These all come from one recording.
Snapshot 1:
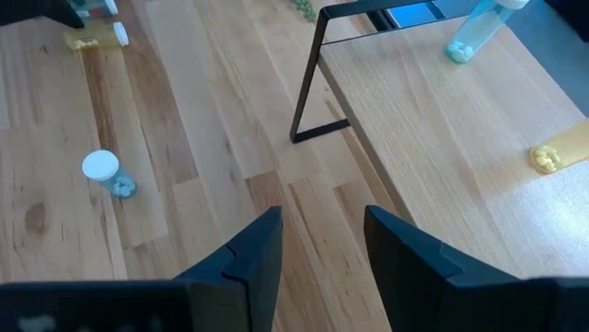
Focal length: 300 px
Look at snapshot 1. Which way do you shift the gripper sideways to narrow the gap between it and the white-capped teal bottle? Left.
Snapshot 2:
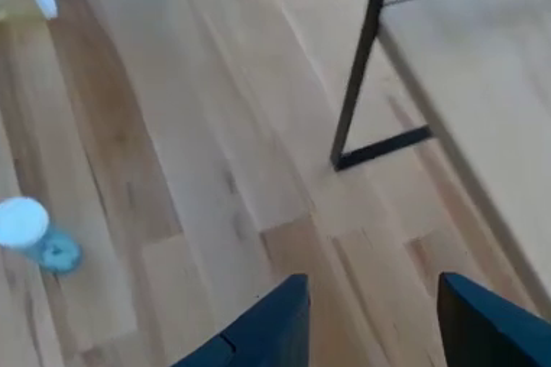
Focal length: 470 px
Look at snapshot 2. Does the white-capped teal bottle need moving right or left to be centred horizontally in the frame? Right.
